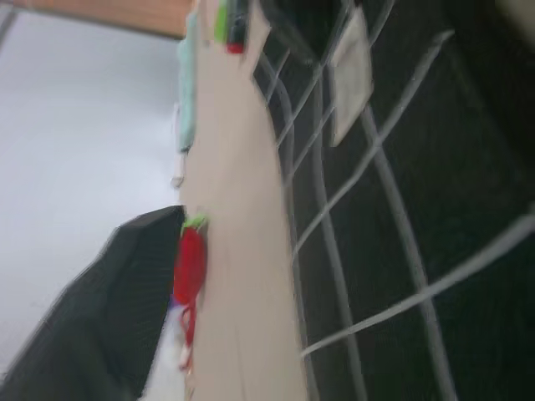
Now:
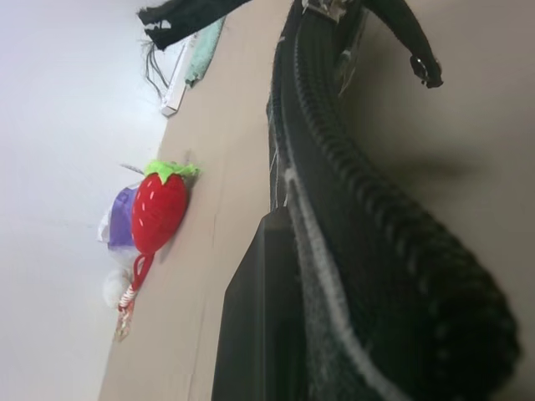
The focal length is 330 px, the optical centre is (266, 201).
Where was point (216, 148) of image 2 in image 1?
[214, 193]
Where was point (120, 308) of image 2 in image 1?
[182, 368]
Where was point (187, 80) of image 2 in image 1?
[182, 149]
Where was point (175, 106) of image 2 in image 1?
[180, 175]
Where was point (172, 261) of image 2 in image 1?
[208, 302]
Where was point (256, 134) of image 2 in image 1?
[234, 167]
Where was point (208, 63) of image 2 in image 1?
[193, 128]
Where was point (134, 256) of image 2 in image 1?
[179, 313]
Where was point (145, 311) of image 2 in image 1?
[201, 359]
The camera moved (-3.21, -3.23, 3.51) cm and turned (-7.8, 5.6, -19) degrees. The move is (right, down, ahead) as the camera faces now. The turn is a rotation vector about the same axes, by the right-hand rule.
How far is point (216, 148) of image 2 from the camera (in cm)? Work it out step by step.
Match in image 1: (214, 193)
Lens distortion: small
Without the rotation = (214, 193) rotated by (7.8, -5.6, 19) degrees = (193, 125)
Shift in x = 193 - 216 = -23 px
Pixels from centre = 193 - 266 = -73 px
Depth = (focal length * move right - pixels from centre * move ahead) / shift = (330 * (-3.21) - (-73) * 3.51) / (-23) = (-1059.3 - (-256.23)) / (-23) = -803.07 / (-23) = 34.9 cm
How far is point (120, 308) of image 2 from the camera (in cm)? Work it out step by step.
Match in image 1: (182, 368)
Lens distortion: small
Without the rotation = (182, 368) rotated by (7.8, -5.6, 19) degrees = (110, 280)
Shift in y = 280 - 308 = -28 px
Pixels from centre = 280 - 201 = 79 px
Depth = (focal length * move down - pixels from centre * move ahead) / shift = (330 * (-3.23) - 79 * 3.51) / (-28) = (-1065.9 - 277.29) / (-28) = -1343.19 / (-28) = 48.0 cm
